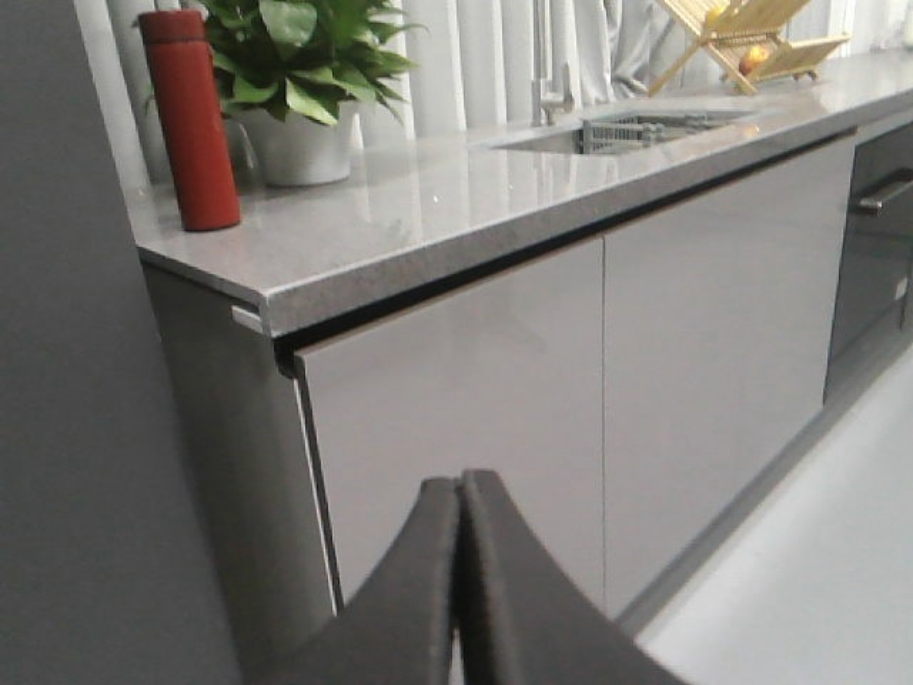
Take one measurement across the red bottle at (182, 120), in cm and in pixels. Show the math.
Real size ≈ 6.3 cm
Edge pixels: (162, 125), (220, 113)
Size in pixels = √((220 - 162)² + (125 - 113)²) = 59 px
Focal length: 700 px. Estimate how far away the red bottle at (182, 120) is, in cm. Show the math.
Distance = focal length × real size / size in pixels = 700 × 6.3 / 59 = 74.7 cm
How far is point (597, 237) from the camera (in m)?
0.94
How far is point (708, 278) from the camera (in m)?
1.20
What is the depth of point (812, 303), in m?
1.60
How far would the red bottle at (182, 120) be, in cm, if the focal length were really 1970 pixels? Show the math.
Distance = focal length × real size / size in pixels = 1970 × 6.3 / 59 = 210.4 cm
